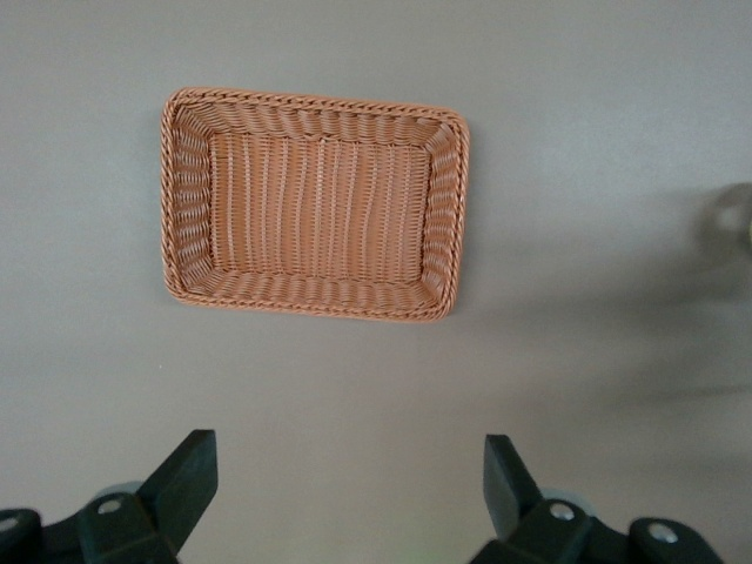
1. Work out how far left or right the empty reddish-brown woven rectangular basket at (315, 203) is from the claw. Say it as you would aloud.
seven centimetres to the left
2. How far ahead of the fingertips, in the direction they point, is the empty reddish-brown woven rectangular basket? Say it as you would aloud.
forty-two centimetres
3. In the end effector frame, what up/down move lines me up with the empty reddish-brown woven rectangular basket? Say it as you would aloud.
thirteen centimetres up
